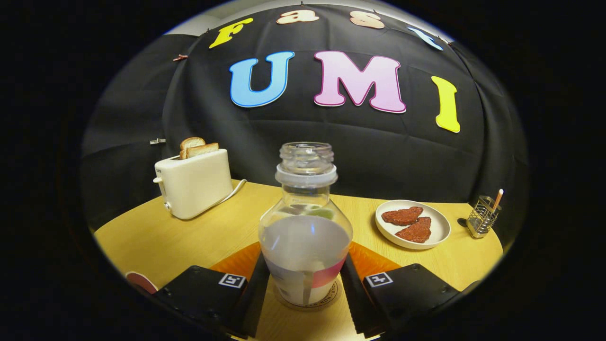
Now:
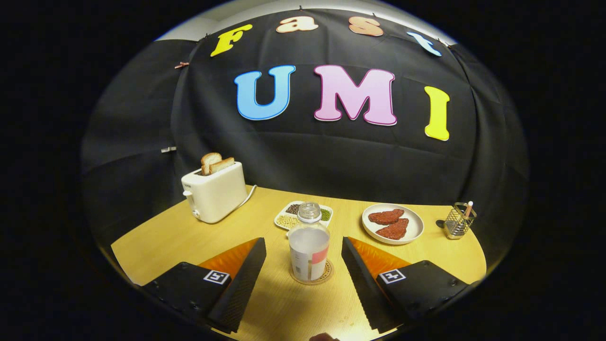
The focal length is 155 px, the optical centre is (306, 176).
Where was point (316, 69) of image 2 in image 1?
[316, 54]
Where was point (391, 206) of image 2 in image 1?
[406, 203]
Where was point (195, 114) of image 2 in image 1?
[188, 105]
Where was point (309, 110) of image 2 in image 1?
[309, 95]
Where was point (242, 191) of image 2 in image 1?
[226, 184]
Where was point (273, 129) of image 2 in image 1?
[268, 116]
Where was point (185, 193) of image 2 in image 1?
[156, 180]
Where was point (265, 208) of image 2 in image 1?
[252, 205]
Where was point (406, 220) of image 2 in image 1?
[428, 219]
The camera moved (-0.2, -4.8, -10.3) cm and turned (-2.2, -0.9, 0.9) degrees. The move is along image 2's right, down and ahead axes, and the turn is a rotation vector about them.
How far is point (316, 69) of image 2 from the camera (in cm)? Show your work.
In image 1: (316, 54)
Lens distortion: too large to triangulate
Estimated depth: about 50.4 cm
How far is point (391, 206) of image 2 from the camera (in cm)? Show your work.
In image 1: (406, 203)
Lens distortion: too large to triangulate
Estimated depth: about 46.2 cm
